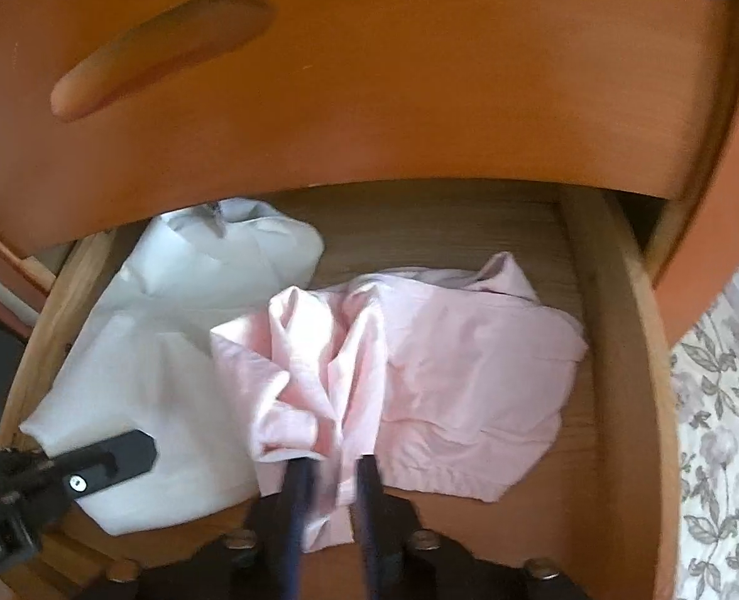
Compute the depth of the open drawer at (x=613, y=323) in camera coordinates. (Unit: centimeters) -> 16.7 centimeters
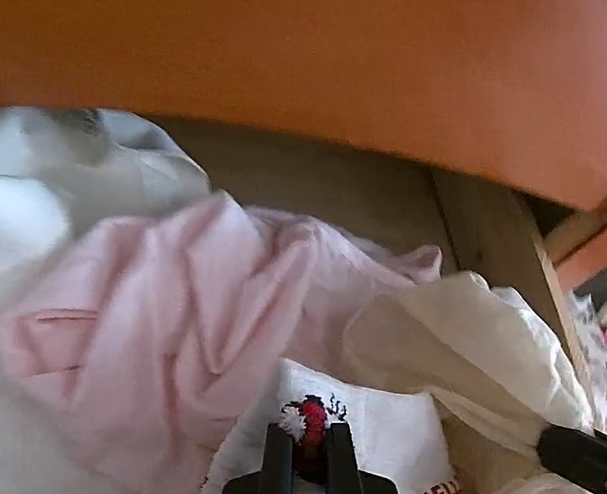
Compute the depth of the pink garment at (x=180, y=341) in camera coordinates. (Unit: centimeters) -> 16.6 centimeters
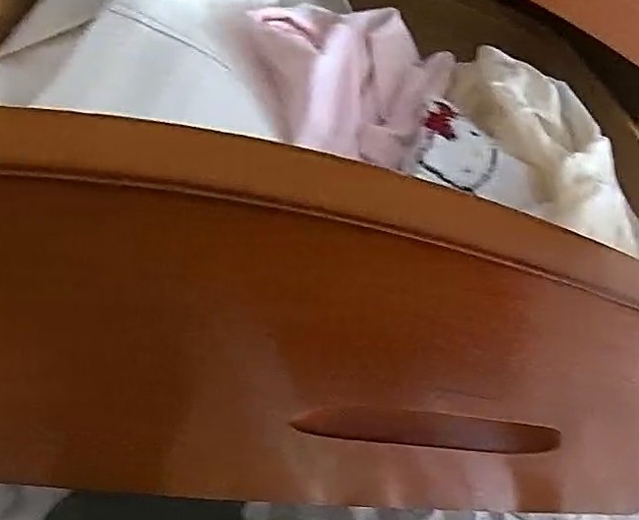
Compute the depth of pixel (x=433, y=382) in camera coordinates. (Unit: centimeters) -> 15.3 centimeters
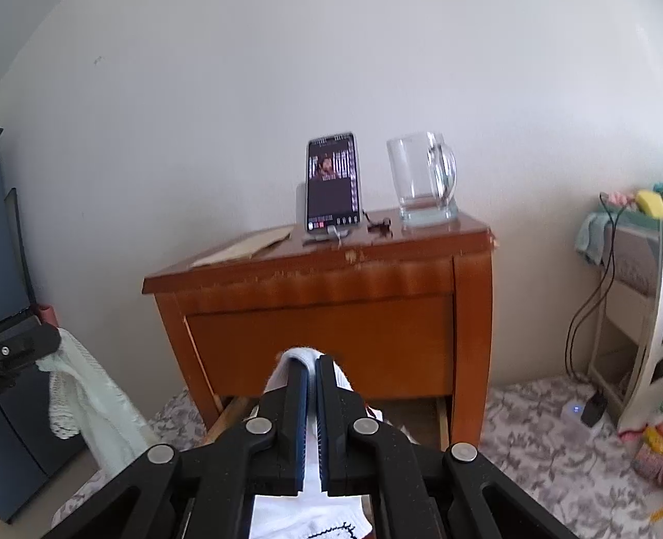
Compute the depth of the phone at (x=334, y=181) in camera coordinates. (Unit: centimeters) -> 42.8 centimeters
